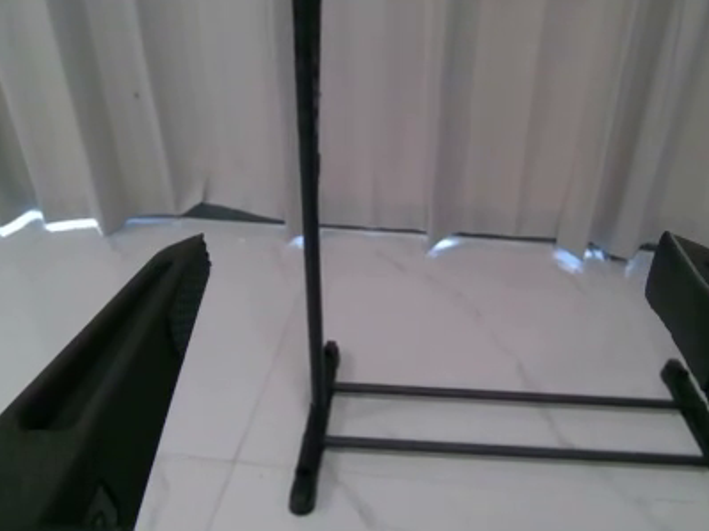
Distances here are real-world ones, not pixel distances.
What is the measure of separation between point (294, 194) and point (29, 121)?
73.7 centimetres

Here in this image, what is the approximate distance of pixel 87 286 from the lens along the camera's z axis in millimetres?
1438

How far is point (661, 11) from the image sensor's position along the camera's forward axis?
1.302 m

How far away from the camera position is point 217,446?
3.335 feet

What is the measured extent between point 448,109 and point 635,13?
0.487 metres

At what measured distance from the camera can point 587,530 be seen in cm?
86.9

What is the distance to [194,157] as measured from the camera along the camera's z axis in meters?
1.702

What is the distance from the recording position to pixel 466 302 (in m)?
1.410

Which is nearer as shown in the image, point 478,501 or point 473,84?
point 478,501

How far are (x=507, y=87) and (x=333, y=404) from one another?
91.6 cm

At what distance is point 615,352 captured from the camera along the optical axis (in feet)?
4.107

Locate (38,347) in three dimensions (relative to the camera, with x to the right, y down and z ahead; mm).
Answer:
(-666, 173, 1242)

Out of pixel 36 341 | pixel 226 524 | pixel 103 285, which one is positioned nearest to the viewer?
pixel 226 524

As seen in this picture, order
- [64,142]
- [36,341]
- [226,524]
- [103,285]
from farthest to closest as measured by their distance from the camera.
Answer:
1. [64,142]
2. [103,285]
3. [36,341]
4. [226,524]

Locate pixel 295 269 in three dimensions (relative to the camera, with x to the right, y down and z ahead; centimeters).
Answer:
(-14.8, 1.0, 150.5)

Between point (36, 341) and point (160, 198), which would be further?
point (160, 198)

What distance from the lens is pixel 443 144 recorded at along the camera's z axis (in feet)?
5.079

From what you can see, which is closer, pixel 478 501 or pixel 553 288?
pixel 478 501

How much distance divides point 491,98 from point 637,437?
35.33 inches

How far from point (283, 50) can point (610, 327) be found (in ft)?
3.446

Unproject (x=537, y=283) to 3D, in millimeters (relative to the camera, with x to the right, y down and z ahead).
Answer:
(484, 48, 1493)

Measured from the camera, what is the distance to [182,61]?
155.0 cm

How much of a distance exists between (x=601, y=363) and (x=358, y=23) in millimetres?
994
